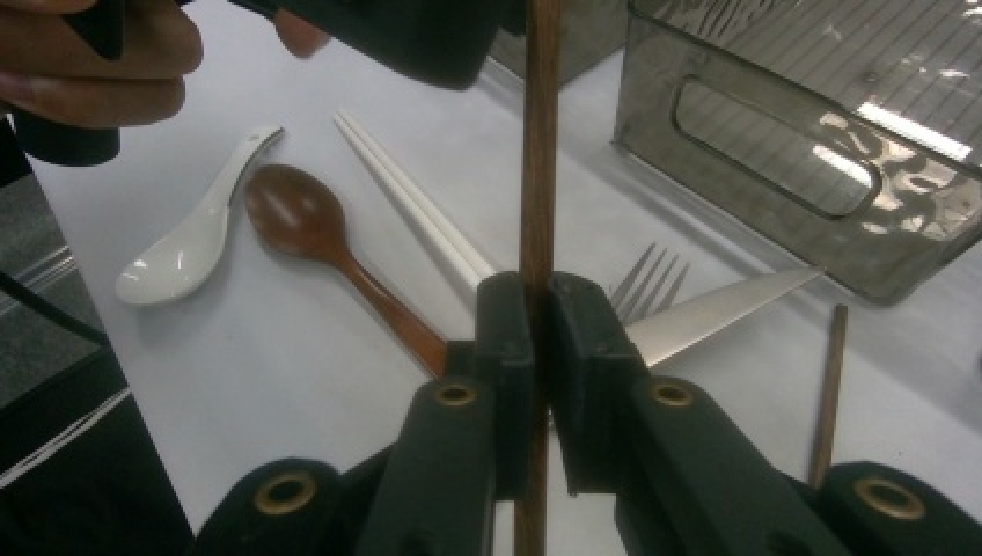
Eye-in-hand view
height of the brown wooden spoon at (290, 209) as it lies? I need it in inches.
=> 0.9 inches
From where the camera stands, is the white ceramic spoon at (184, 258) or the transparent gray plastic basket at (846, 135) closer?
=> the transparent gray plastic basket
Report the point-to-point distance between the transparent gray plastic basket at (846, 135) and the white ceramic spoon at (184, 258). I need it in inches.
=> 11.4 inches
